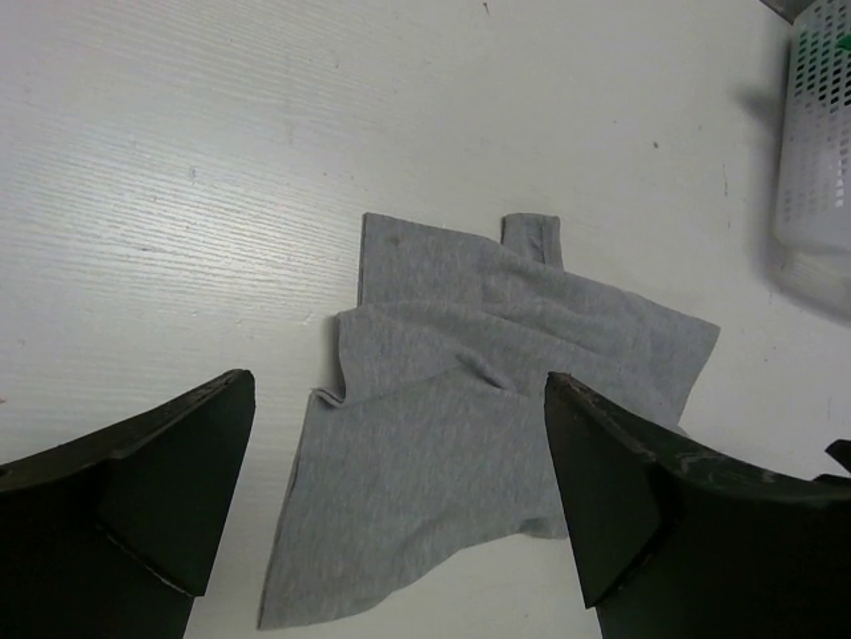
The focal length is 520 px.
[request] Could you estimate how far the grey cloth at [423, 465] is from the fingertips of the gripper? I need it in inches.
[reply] 8.9
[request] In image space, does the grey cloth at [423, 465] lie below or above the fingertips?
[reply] below
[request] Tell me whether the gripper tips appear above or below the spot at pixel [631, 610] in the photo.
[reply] above
